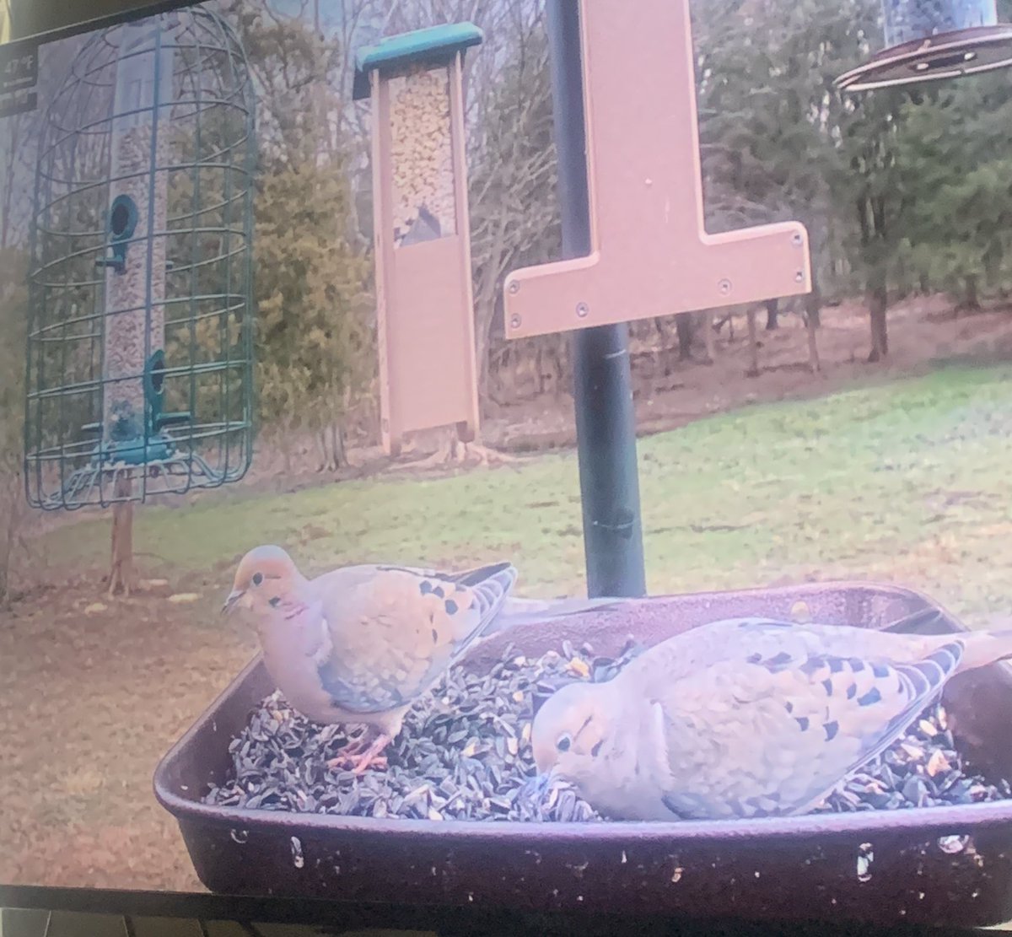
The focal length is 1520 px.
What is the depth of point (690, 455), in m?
1.097
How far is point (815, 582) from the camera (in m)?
1.064
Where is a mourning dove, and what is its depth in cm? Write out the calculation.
Pixel: (374, 633)
Endpoints: (262, 646), (608, 603)
Span in the image = sqrt((608 - 262)**2 + (646 - 603)**2) = 349 px
Actual span ~ 25.7 cm
Depth = focal length * actual span / span in the image = 1520 * 25.7 / 349 = 111.9 cm
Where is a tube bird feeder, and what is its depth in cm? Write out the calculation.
Pixel: (136, 247)
Endpoints: (130, 462), (145, 22)
Span in the image = sqrt((145 - 130)**2 + (462 - 22)**2) = 440 px
Actual span ~ 36.3 cm
Depth = focal length * actual span / span in the image = 1520 * 36.3 / 440 = 125.4 cm
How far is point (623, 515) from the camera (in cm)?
110.8
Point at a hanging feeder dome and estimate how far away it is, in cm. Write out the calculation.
Pixel: (142, 267)
Endpoints: (122, 498), (163, 16)
Span in the image = sqrt((163 - 122)**2 + (498 - 16)**2) = 484 px
Actual span ~ 39.8 cm
Depth = focal length * actual span / span in the image = 1520 * 39.8 / 484 = 125.0 cm
